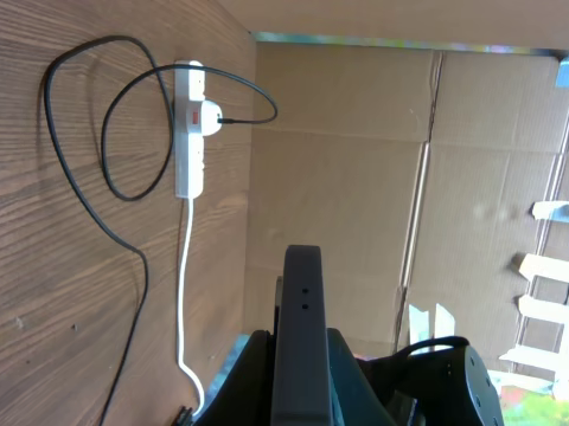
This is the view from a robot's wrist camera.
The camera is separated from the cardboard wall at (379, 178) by 97.0 centimeters.
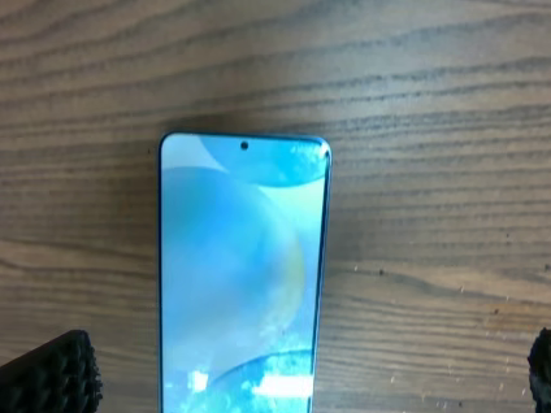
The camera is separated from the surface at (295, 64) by 18.6 centimeters.
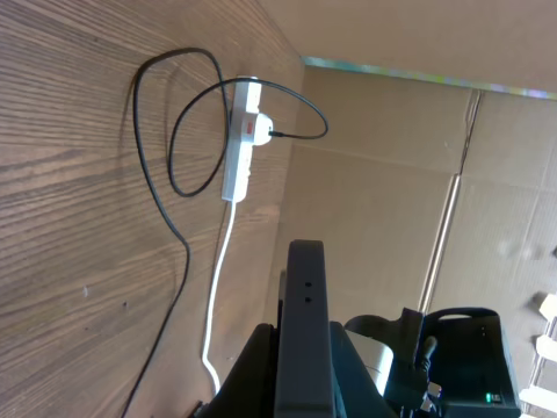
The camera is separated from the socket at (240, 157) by 62.9 centimeters.
